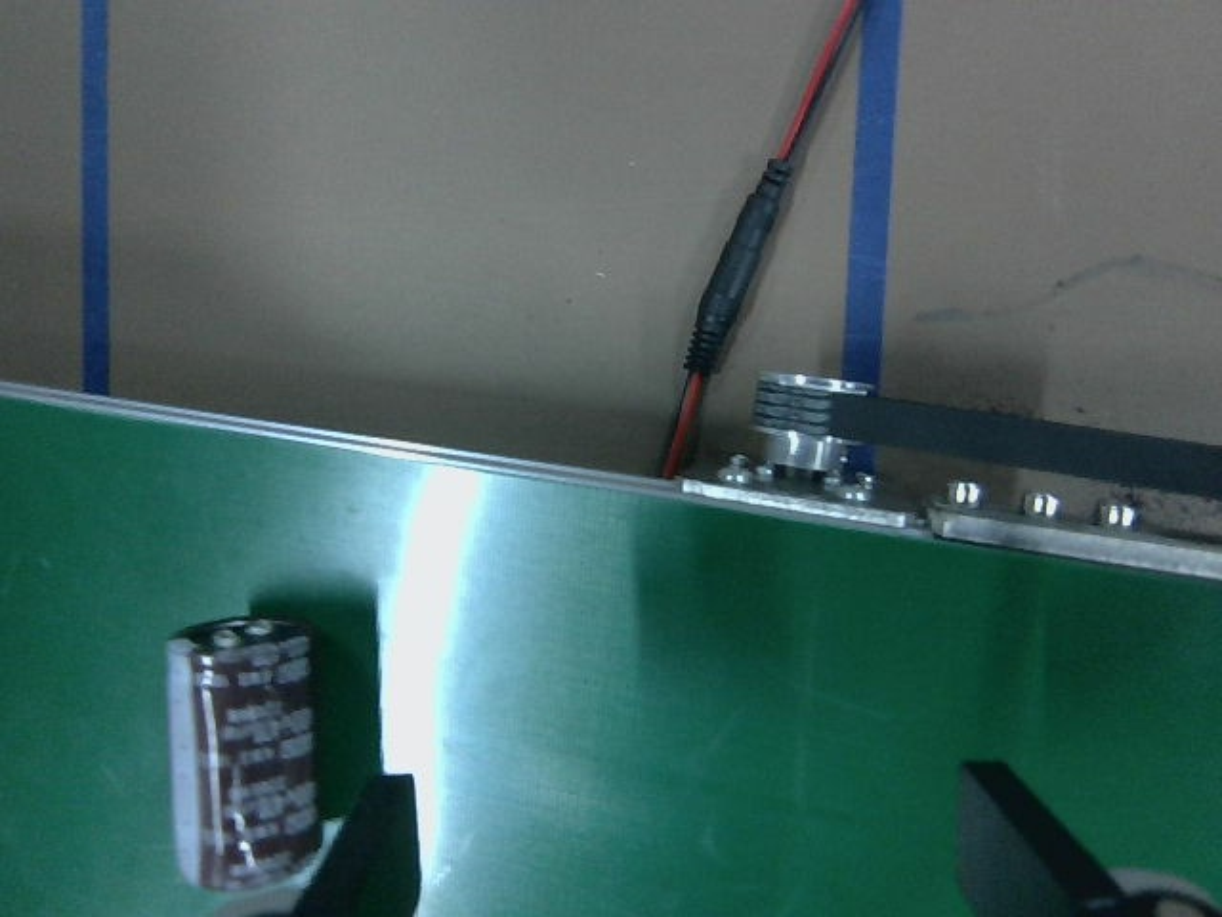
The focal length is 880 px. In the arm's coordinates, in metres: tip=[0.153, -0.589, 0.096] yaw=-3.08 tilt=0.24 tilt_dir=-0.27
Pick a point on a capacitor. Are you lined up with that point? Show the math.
Capacitor: pixel (249, 830)
Going straight down, the gripper lands at: (701, 736)
Error right in the image ≈ -0.098 m
Error up in the image ≈ -0.022 m
Image right, in the arm's axes = (cos(yaw), sin(yaw)) = (cos(-3.08), sin(-3.08)) = (-0.998, -0.062)
Image up, in the arm's axes = (-sin(yaw), cos(yaw)) = (0.062, -0.998)
Move = error right × image right + error up × image up = -0.098 × (-0.998, -0.062) + (-0.022) × (0.062, -0.998) = (0.096, 0.028) m
New position = tip + move = (0.153, -0.589) + (0.096, 0.028) = (0.249, -0.561) m
Length of the move = √(0.096² + 0.028²) = 0.100 m
Lined up (within 0.02 m)? 0.100 ≥ 0.02, so no
